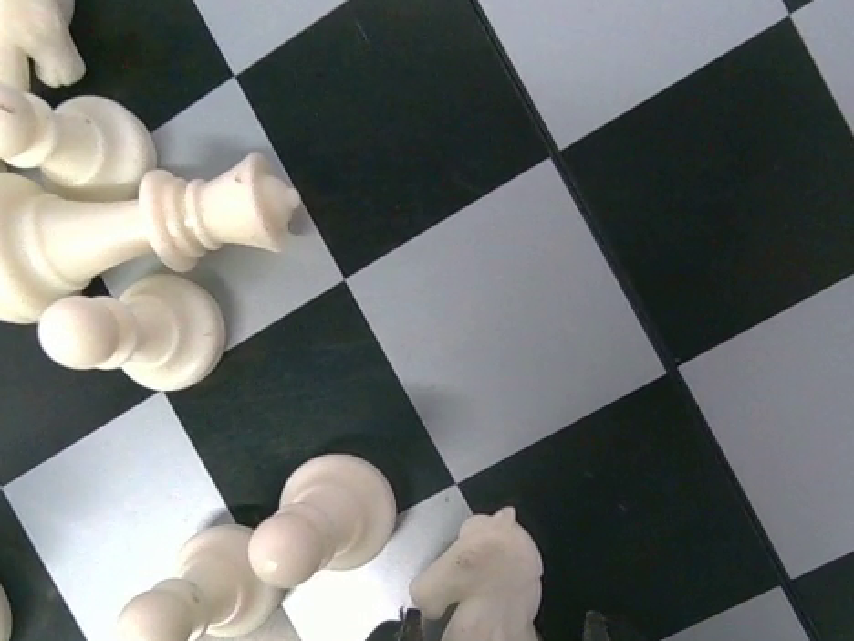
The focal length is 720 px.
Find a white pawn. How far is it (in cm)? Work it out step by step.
Location: (163, 333)
Edge pixels: (39, 332), (225, 332)
Apparent size = 225 − 39 = 186 px
True size ≈ 2.3 cm
Distance = focal length × true size ÷ apparent size = 720 × 2.3 ÷ 186 = 8.9 cm
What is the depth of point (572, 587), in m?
0.10
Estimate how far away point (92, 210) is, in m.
0.09
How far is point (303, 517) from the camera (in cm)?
8.1
